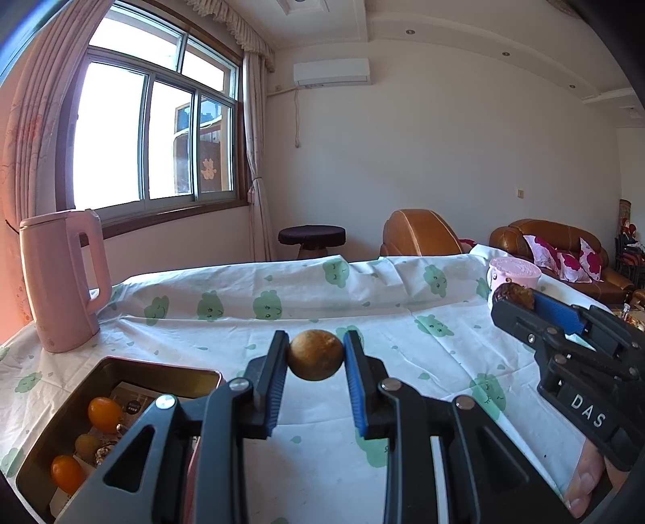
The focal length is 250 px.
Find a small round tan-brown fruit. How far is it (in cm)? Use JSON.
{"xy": [317, 353], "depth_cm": 10.3}
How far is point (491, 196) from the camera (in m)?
2.035
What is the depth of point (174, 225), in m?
1.354
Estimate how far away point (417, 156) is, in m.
2.103
